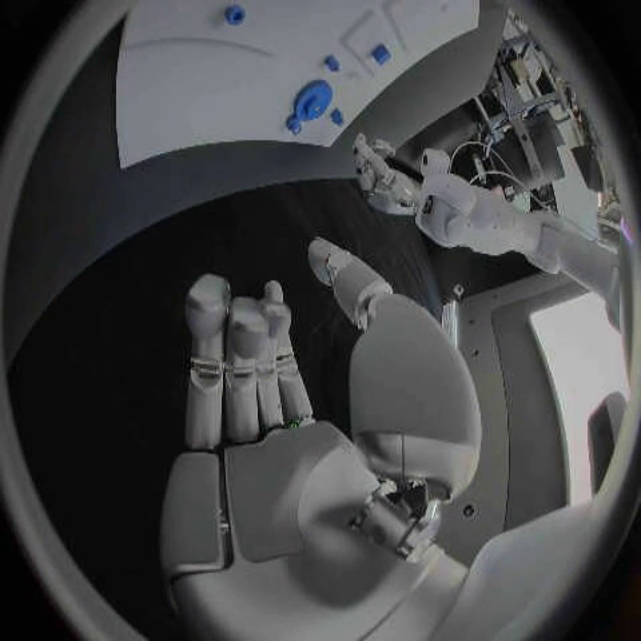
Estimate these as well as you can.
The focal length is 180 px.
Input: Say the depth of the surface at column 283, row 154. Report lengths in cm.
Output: 29.3
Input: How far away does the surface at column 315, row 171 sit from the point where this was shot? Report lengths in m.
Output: 0.453
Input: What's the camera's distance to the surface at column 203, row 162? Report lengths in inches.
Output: 7.2
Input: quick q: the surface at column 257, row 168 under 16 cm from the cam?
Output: no
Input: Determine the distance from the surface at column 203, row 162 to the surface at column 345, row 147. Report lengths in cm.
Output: 38.2
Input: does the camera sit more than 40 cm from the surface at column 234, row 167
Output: no
